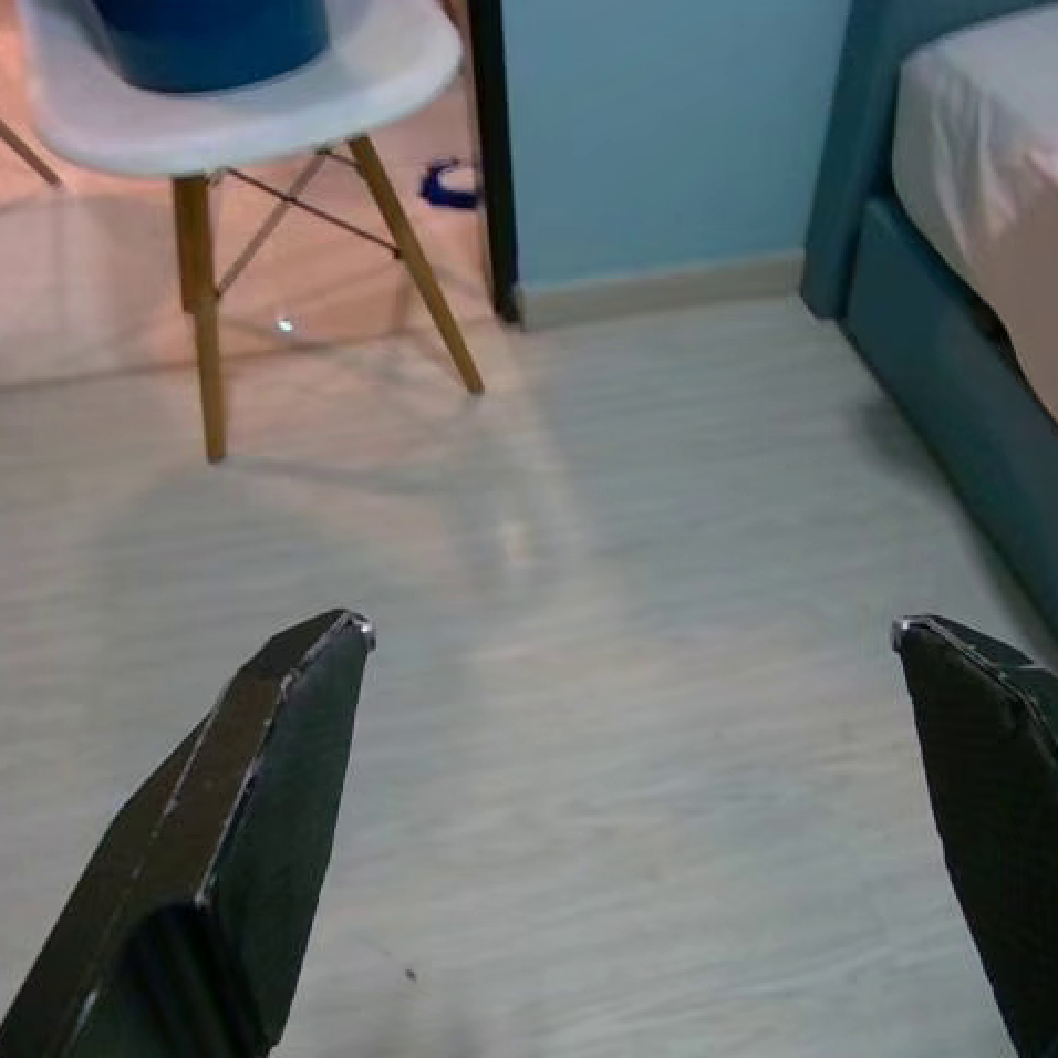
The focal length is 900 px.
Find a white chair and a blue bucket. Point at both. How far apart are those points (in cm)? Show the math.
White chair: pixel (264, 129), depth ≈ 82.1 cm
Blue bucket: pixel (211, 29), depth ≈ 84.2 cm
Gap in the image plane ≈ 12.0 cm
Depth gap = 84.2 - 82.1 = 2.1 cm
Distance = √(gap in the image plane² + depth gap²) = √(12.0² + 2.1²) = 12.2 cm
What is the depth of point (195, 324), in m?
1.013
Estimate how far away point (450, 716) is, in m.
0.896
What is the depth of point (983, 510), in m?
0.980
